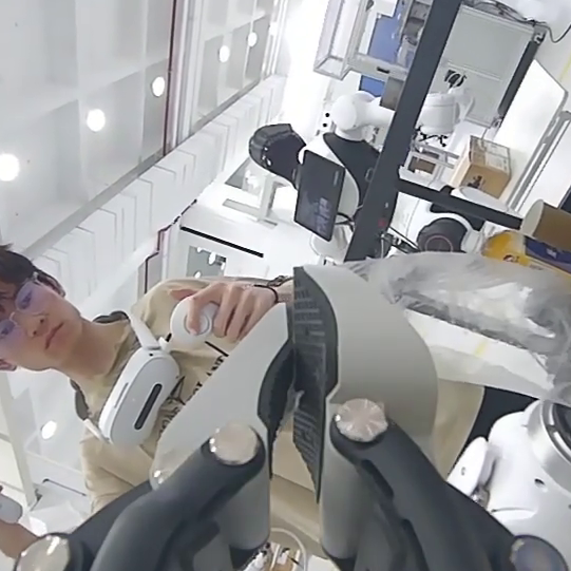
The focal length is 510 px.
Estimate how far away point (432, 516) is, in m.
0.072
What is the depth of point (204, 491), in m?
0.076
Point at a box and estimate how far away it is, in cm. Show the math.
Position in the image: (486, 168)
Edge pixels: (460, 160), (511, 176)
Size in pixels = sqrt((511 - 460)^2 + (176 - 160)^2) = 53 px
True size ≈ 15.7 cm
Depth = focal length * true size / size in pixels = 510 * 15.7 / 53 = 151.1 cm
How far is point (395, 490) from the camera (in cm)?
7.6
